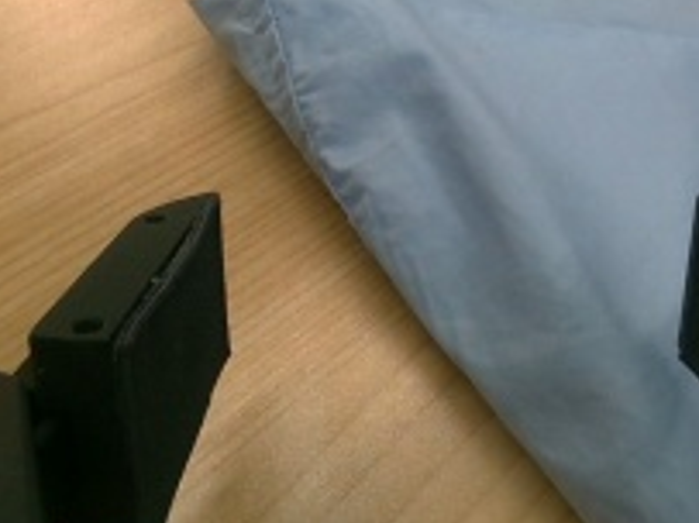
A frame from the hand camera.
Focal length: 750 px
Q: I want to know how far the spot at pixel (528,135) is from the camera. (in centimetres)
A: 13.3 centimeters from the camera.
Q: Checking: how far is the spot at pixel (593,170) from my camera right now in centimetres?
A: Close to 13.3 centimeters.
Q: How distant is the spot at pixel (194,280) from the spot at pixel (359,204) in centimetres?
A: Roughly 5.4 centimeters.
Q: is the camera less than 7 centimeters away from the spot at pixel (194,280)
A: No.
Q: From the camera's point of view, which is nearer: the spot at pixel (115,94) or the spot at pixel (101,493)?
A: the spot at pixel (101,493)
